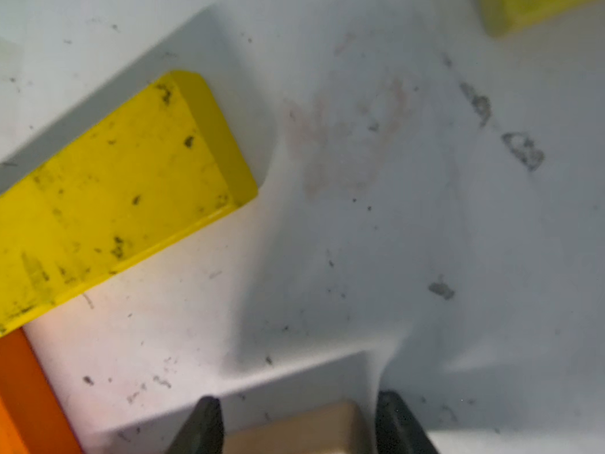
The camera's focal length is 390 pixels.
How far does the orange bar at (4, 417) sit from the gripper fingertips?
3 in
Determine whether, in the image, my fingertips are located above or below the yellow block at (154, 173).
Below
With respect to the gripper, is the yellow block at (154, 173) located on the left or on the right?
Left
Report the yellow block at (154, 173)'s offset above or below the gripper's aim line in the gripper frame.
2 in up
